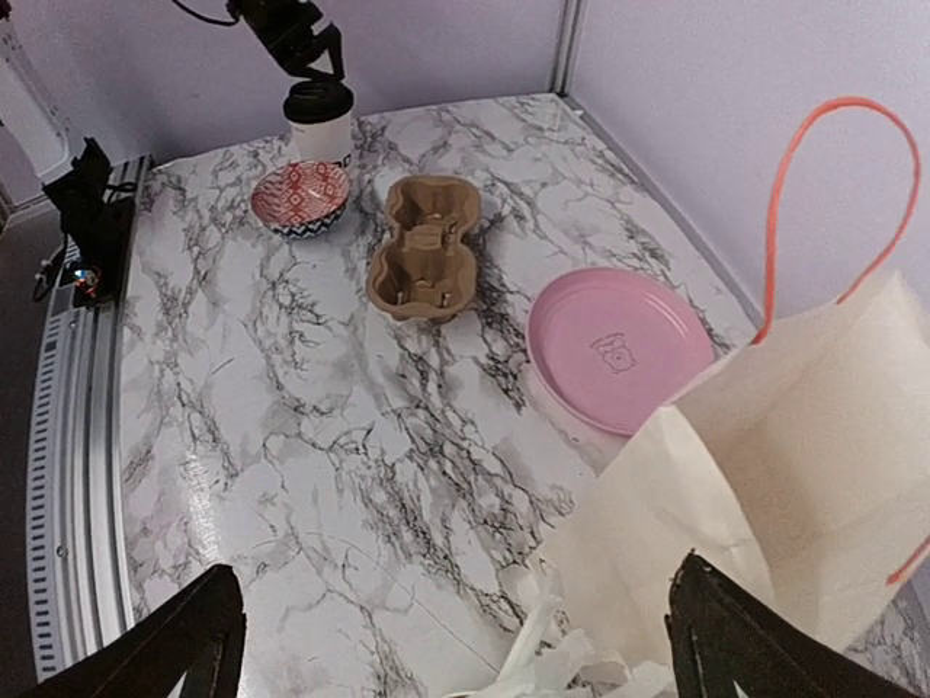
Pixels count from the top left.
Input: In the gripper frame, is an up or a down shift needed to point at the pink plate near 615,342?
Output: Down.
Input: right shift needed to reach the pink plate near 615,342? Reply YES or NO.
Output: YES.
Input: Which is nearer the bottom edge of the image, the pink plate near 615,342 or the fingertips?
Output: The fingertips.
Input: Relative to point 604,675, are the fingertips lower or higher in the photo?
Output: Higher.
